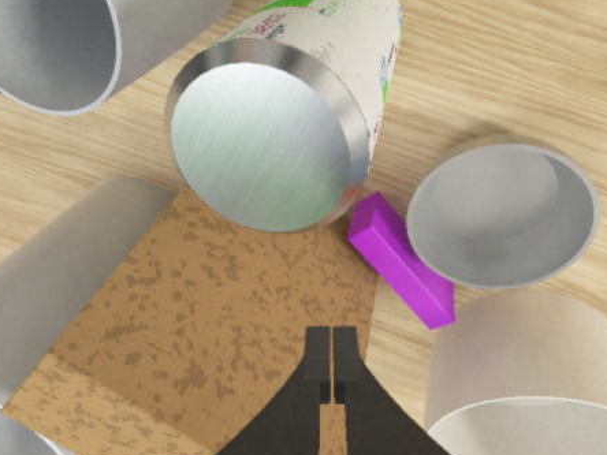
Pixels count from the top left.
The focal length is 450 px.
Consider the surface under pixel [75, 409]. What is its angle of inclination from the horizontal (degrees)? 0
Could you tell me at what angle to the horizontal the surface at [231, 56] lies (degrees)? 45
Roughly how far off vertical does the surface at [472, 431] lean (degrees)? 5
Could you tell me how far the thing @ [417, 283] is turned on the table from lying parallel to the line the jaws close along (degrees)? 51
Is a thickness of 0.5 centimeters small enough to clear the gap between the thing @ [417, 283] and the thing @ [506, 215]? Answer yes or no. yes
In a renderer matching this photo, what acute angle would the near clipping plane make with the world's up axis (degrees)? 50
